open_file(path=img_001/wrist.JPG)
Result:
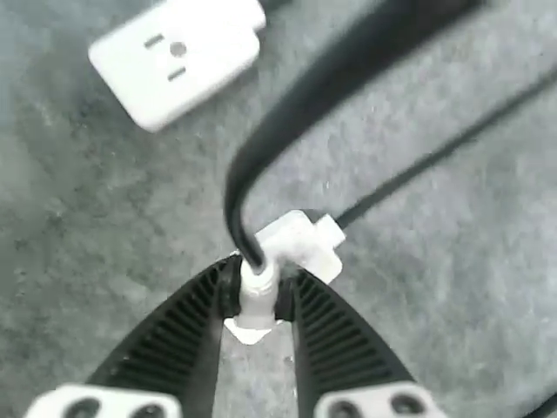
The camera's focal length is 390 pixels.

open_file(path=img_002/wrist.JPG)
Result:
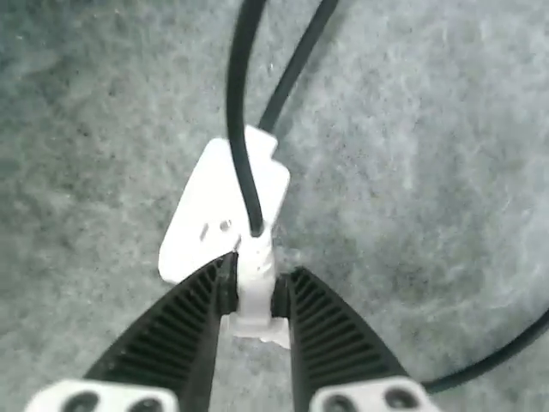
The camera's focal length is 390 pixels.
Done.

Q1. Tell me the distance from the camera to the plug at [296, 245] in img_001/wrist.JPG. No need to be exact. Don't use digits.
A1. Fourteen centimetres

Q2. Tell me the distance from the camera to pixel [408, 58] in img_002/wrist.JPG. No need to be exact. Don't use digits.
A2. Fourteen centimetres

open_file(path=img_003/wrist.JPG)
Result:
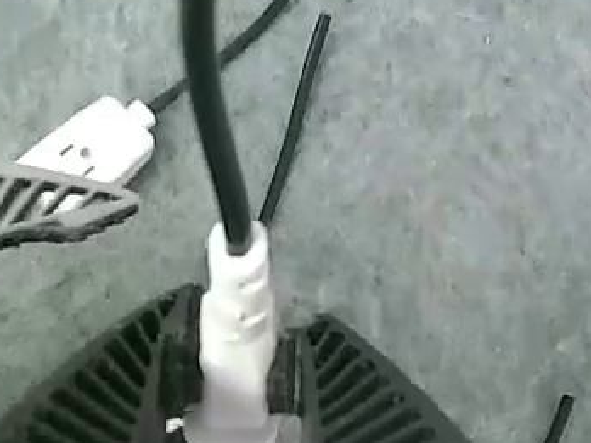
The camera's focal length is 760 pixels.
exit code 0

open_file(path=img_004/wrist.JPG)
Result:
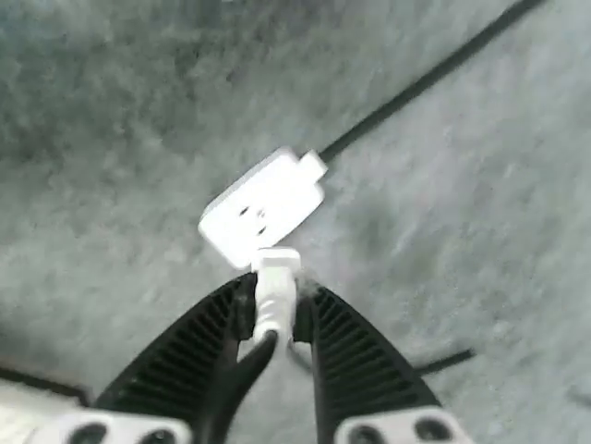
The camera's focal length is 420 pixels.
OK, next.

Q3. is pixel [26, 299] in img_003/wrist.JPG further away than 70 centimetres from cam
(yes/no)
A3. No

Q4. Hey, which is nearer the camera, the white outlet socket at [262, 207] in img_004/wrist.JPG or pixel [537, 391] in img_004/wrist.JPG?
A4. The white outlet socket at [262, 207] in img_004/wrist.JPG

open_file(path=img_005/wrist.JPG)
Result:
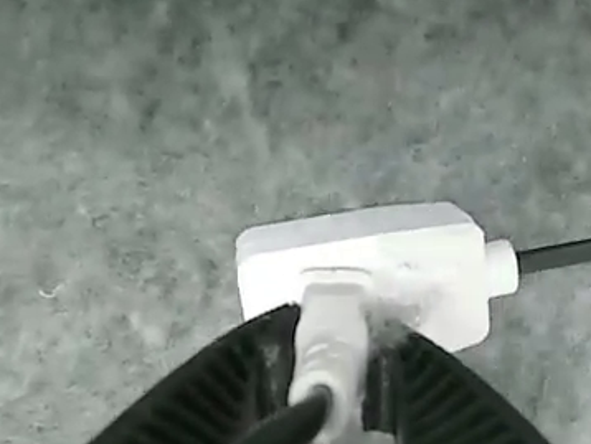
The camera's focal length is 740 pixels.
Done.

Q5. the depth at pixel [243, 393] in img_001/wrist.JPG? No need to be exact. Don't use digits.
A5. Seventeen centimetres

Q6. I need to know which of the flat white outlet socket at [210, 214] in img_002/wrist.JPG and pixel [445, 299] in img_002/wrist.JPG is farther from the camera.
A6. Pixel [445, 299] in img_002/wrist.JPG

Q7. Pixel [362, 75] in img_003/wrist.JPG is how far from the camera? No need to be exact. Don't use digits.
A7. Thirty-three centimetres

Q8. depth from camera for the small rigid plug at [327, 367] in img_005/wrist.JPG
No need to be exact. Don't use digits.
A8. Eleven centimetres

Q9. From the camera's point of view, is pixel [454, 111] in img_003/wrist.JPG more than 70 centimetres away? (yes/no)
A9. No

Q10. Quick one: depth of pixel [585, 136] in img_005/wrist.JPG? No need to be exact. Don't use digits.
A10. Sixteen centimetres

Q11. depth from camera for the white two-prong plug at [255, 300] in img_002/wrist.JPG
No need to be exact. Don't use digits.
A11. Twelve centimetres

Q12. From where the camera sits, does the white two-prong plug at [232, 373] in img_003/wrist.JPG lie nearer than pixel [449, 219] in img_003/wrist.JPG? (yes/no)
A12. Yes

